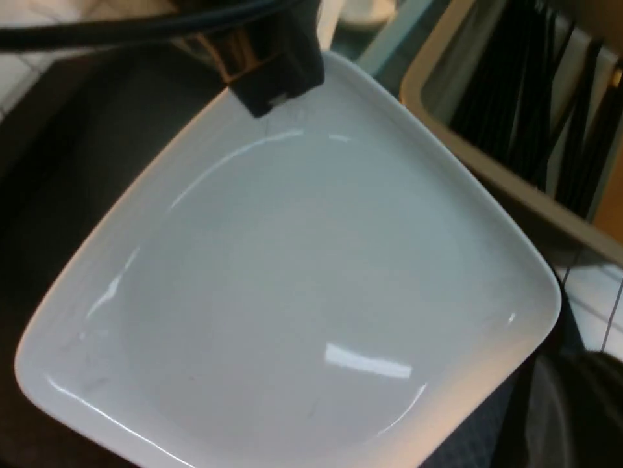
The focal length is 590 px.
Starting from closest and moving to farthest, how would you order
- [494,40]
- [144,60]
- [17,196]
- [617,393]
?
[617,393]
[17,196]
[144,60]
[494,40]

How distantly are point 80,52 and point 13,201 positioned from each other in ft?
0.378

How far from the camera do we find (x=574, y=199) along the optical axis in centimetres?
49.2

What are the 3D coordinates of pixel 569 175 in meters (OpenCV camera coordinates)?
(0.225, -0.051, 0.501)

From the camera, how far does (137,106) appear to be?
17.65 inches

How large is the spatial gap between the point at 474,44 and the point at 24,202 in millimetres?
390

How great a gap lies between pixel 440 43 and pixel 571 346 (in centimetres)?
24.1

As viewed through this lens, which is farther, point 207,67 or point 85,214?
point 207,67

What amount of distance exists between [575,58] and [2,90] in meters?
0.493

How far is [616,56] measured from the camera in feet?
1.856

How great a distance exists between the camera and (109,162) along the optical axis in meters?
0.429

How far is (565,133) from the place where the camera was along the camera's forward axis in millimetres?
521

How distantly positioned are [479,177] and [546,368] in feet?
1.002

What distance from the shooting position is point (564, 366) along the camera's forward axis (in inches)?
3.88

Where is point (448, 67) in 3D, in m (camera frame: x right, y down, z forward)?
(0.116, -0.141, 0.497)

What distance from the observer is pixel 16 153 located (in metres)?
0.395

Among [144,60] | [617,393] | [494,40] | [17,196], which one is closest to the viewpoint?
[617,393]

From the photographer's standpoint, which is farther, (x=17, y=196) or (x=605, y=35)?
(x=605, y=35)

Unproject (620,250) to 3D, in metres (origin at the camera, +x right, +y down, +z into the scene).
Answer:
(0.211, 0.011, 0.389)

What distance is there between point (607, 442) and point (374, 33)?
0.458 m

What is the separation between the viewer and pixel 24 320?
383 mm

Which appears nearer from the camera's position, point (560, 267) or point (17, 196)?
point (17, 196)

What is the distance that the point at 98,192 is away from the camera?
1.379 feet
